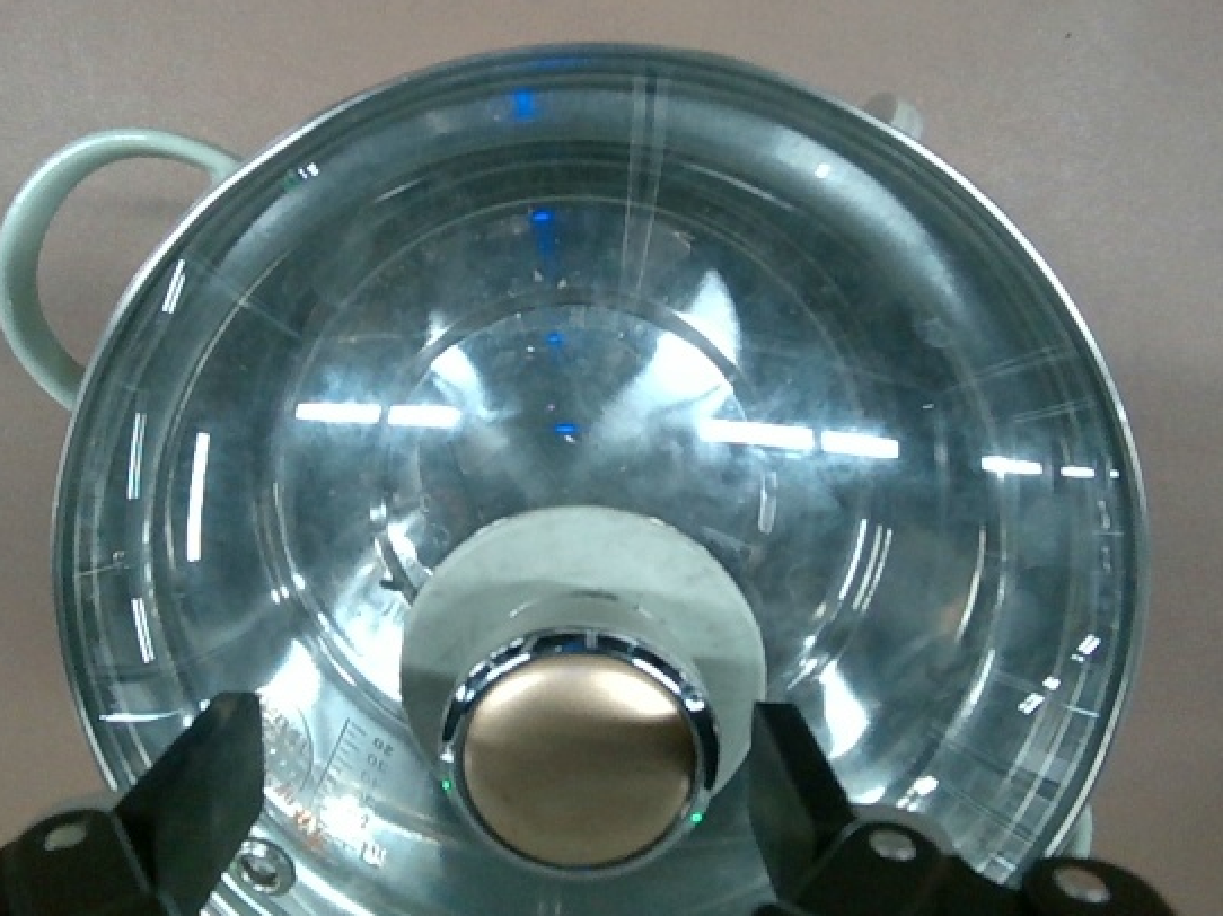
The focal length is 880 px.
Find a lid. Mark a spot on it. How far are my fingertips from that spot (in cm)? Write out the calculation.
Where the fingertips would meet: at (507, 750), depth ≈ 16.4 cm
Lid: at (657, 285), depth ≈ 20.7 cm
Forward = object depth - fingertip depth = 20.7 - 16.4 = 4.3 cm
Right of the fingertips ≈ 3.3 cm
Down from the fingertips ≈ -9.4 cm
Straight-line distance = sqrt(forward^2 + right^2 + down^2) = sqrt(4.3^2 + 3.3^2 + (-9.4)^2) = 10.9 cm
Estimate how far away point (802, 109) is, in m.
0.170
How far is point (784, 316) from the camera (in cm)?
20.4
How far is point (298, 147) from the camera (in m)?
0.177
